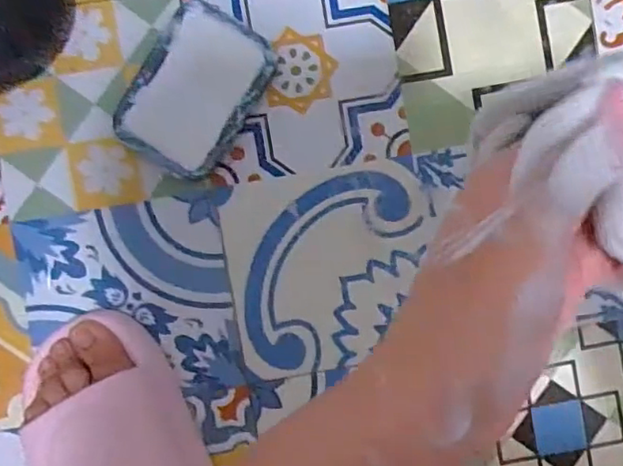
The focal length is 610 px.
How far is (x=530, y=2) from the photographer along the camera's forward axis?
445mm

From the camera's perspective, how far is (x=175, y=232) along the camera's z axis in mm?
453

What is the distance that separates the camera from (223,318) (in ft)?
1.50

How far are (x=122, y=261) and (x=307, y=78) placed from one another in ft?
0.63

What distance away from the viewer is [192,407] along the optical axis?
0.46m

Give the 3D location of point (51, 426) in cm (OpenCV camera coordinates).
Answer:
(-17.0, 12.7, 40.7)

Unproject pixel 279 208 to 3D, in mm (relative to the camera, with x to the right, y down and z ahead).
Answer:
(-24, -19, 452)

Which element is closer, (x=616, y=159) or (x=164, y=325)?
(x=616, y=159)

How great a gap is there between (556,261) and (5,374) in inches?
17.00

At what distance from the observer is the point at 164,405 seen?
1.453ft

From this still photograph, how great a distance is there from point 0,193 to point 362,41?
0.29 meters

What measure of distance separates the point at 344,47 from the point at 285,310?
201mm

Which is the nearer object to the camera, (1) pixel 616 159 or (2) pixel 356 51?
(1) pixel 616 159

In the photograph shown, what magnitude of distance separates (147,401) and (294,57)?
0.27m

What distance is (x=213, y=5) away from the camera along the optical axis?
1.444 feet

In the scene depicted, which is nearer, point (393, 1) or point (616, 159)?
point (616, 159)

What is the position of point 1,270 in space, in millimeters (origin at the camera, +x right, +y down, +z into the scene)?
(-227, 27, 455)

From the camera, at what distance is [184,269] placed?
0.45 meters

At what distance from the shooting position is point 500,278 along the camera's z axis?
0.536 feet

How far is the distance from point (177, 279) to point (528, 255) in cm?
33.4

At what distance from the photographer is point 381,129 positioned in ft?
1.48
